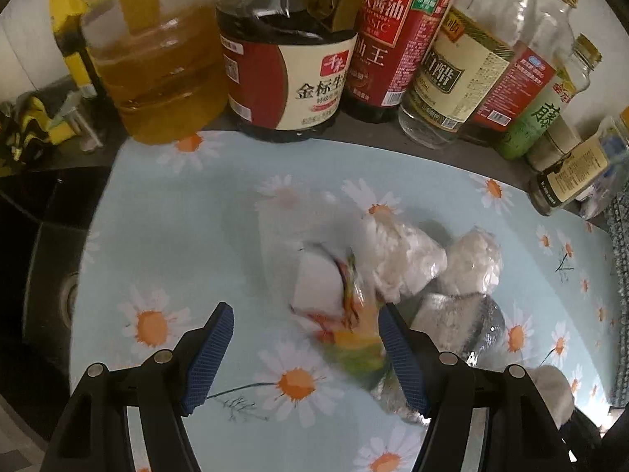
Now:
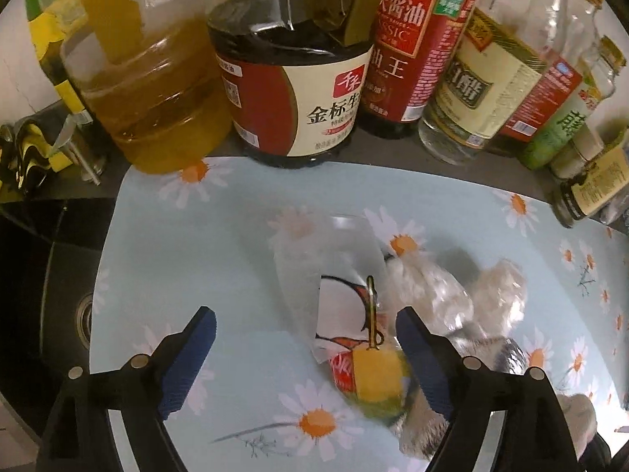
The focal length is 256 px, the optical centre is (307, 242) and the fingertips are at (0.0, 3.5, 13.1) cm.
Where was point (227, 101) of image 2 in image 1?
[226, 78]
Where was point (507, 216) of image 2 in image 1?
[483, 197]
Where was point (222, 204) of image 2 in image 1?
[213, 173]
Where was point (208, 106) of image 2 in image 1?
[208, 83]
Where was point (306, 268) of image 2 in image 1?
[288, 234]
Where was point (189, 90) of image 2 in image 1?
[192, 68]
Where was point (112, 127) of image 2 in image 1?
[118, 96]
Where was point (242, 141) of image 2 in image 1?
[236, 116]
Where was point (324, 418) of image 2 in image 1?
[303, 379]
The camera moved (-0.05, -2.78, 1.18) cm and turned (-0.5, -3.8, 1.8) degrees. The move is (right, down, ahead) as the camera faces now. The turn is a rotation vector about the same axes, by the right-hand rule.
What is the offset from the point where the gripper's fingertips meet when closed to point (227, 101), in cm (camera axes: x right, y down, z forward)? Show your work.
In image 1: (226, 78)
Lens distortion: too large to triangulate
Estimated depth ≈ 15.3 cm
Right of the camera ≈ -5.6 cm
Down from the camera ≈ -9.8 cm
From the fingertips = (right, down, depth) - fingertips = (-5.6, -9.8, 15.3) - (0.0, 3.5, 13.1) = (-5.6, -13.3, 2.2) cm
Between the fingers? no
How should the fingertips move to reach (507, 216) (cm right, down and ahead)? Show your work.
In image 1: (483, 197)
Lens distortion: too large to triangulate
Estimated depth ≈ 18.6 cm
Right of the camera ≈ 18.9 cm
Down from the camera ≈ -2.4 cm
From the fingertips = (right, down, depth) - fingertips = (18.9, -2.4, 18.6) - (0.0, 3.5, 13.1) = (18.9, -5.9, 5.5) cm
Between the fingers? no
